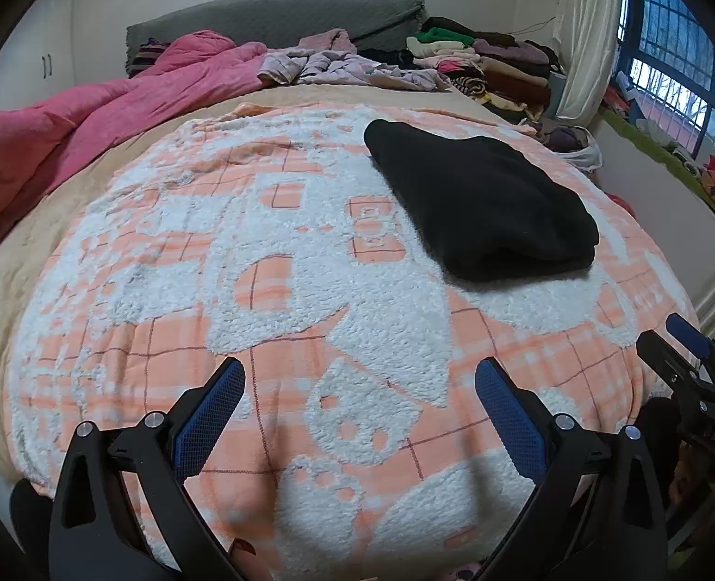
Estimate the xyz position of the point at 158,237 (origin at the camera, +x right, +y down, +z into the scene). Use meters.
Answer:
(-0.192, -0.050, 0.224)

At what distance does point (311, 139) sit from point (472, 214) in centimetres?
28.6

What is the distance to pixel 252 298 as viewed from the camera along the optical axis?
0.190 meters

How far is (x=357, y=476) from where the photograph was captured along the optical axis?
0.130m

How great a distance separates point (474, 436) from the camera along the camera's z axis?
144 mm

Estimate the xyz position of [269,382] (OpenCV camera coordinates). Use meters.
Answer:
(-0.051, 0.053, 0.154)

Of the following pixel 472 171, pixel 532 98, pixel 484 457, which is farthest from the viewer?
pixel 532 98

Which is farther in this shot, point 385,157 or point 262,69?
point 262,69

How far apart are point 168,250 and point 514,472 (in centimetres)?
31.6

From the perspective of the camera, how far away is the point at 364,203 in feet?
0.918

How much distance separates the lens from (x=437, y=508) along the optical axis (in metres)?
0.118

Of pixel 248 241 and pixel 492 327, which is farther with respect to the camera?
pixel 248 241

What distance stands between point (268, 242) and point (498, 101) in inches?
69.19

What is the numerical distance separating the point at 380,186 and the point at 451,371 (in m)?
0.220

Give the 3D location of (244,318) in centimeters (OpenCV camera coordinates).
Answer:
(-7.5, 1.9, 17.9)

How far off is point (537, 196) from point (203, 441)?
29.7cm

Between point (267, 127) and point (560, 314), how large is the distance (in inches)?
19.77

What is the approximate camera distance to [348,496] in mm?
122

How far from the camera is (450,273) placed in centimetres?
21.3

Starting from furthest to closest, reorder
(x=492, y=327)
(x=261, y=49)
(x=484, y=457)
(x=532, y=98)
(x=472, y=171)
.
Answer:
(x=532, y=98), (x=261, y=49), (x=472, y=171), (x=492, y=327), (x=484, y=457)

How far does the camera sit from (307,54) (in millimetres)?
785

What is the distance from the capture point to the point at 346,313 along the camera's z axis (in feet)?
0.617

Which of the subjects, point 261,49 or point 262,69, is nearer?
point 262,69
